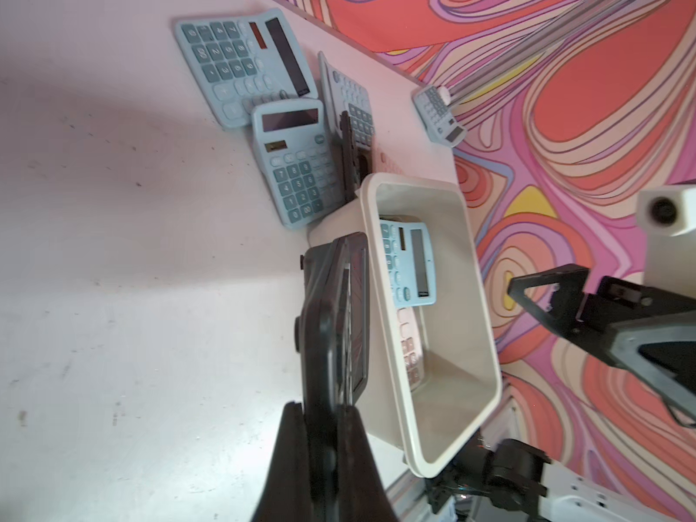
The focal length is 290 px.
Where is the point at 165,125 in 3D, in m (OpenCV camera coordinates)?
(-0.194, -0.135, 0.303)

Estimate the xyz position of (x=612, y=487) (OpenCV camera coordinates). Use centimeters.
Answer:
(56.3, 45.3, 64.0)

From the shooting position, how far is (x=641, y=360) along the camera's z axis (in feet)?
0.608

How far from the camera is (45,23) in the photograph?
25.0 cm

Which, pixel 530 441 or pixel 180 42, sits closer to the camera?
pixel 180 42

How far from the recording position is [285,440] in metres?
0.070

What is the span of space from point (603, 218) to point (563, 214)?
70 mm

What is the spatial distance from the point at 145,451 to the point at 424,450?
26.6 centimetres

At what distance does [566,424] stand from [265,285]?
0.767 meters

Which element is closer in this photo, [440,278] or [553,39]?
[440,278]

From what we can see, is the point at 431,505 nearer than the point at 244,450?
No

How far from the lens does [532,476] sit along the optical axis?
1.474 ft

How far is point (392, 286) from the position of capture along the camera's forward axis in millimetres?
407

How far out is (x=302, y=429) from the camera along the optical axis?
0.243 ft

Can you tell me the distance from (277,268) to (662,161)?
0.720 metres

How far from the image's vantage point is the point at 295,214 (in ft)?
1.245

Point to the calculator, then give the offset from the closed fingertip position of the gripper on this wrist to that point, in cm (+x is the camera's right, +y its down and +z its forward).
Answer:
(407, 268), offset (8.9, -3.9, 33.5)

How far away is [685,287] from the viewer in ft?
0.748
